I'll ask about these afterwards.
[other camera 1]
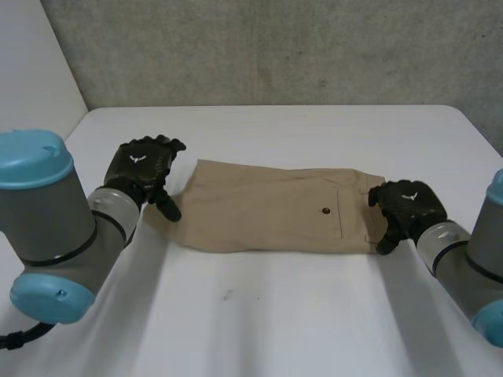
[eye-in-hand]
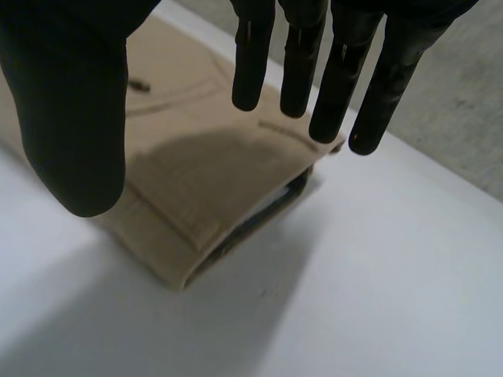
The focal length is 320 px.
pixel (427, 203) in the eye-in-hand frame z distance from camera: 0.383 m.
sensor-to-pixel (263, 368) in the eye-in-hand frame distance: 0.134 m.
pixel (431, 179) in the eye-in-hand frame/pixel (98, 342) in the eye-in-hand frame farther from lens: Pixel (431, 179) in the eye-in-hand frame.
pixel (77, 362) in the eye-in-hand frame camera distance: 0.105 m.
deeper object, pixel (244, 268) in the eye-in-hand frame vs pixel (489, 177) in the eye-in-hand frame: Pixel (489, 177) in the eye-in-hand frame.
